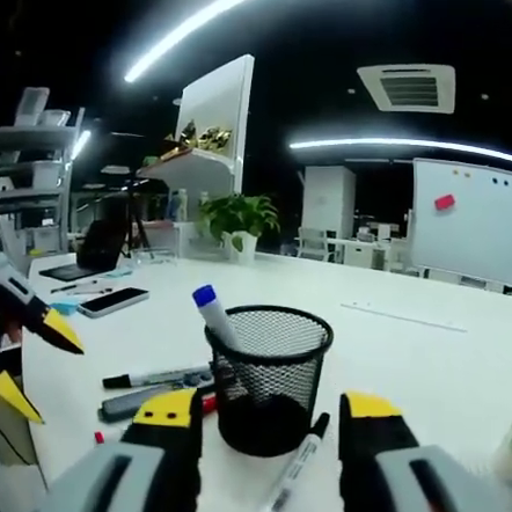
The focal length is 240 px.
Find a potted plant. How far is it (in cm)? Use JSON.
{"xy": [236, 218], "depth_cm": 95.1}
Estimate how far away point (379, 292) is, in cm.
65.4
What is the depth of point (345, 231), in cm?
579.0
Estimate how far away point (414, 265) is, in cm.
113.5
